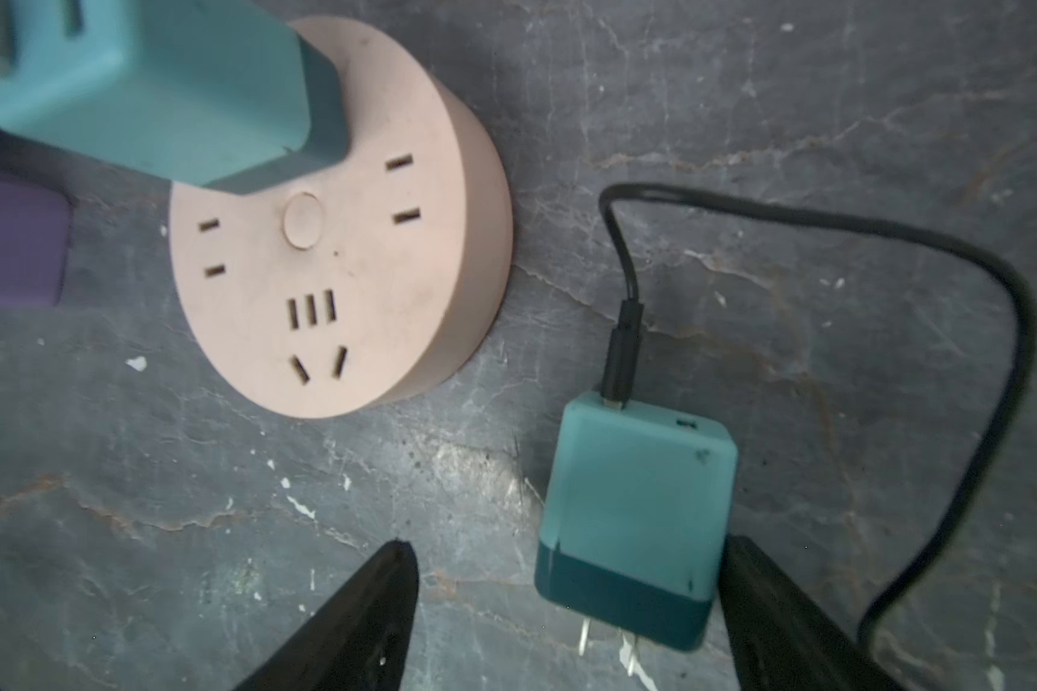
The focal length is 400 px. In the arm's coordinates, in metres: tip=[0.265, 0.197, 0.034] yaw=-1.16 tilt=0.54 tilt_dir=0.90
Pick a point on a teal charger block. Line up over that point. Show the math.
Teal charger block: pixel (636, 514)
Spot straight below the gripper: (560, 557)
Error right in the image ≈ 0.019 m
Error up in the image ≈ 0.013 m
Image right, in the arm's axes = (cos(yaw), sin(yaw)) = (cos(-1.16), sin(-1.16)) = (0.399, -0.917)
Image up, in the arm's axes = (-sin(yaw), cos(yaw)) = (0.917, 0.399)
Move = error right × image right + error up × image up = 0.019 × (0.399, -0.917) + 0.013 × (0.917, 0.399) = (0.020, -0.012) m
Target = tip + move = (0.265, 0.197) + (0.020, -0.012) = (0.285, 0.185) m
Distance to move = √(0.020² + (-0.012)²) = 0.023 m
Lined up to begin with (within 0.02 m)? 0.023 ≥ 0.02, so no
